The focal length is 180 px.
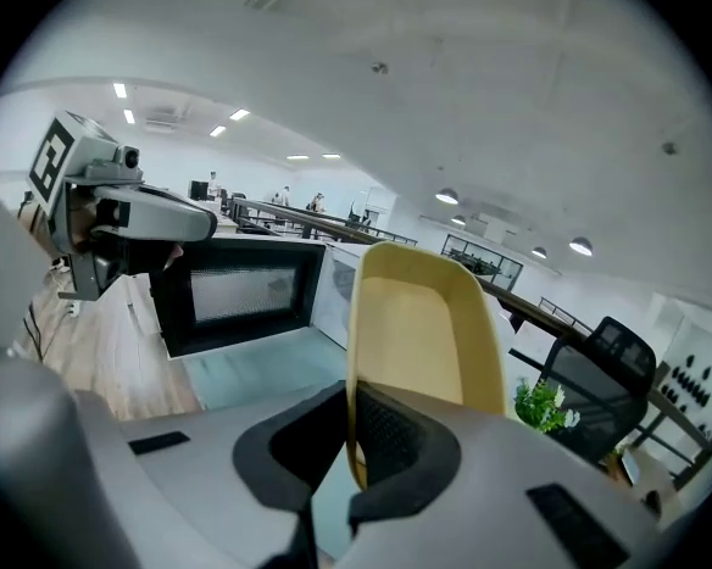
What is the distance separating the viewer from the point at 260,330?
0.402 metres

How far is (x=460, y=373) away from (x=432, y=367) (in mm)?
32

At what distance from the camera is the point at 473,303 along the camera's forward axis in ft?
0.502

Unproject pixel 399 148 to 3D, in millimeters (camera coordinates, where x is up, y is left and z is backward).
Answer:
(2744, -859, -3166)

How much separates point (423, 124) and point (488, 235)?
3.961 metres

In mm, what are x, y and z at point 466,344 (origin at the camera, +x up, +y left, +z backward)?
(-55, -102, -150)

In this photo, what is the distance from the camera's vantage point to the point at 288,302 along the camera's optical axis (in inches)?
17.36

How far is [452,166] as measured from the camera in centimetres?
360.1

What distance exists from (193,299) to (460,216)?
671.0 cm

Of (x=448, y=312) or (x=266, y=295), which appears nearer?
(x=448, y=312)

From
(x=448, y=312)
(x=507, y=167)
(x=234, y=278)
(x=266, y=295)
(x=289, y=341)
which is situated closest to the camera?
(x=448, y=312)

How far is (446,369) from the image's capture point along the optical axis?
146 millimetres

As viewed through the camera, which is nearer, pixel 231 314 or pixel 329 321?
pixel 231 314

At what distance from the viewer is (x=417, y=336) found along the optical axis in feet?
0.497

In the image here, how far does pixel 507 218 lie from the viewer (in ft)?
14.396

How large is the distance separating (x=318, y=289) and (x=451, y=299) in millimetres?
360

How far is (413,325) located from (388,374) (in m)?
0.047

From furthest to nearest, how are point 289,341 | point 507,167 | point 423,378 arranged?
point 507,167, point 289,341, point 423,378

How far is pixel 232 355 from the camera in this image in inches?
13.58

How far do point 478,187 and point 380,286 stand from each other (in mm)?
5586

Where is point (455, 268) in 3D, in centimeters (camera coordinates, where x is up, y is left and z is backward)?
(1.5, -9.1, -15.6)

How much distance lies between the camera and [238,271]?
319 mm

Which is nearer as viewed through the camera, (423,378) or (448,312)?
(423,378)
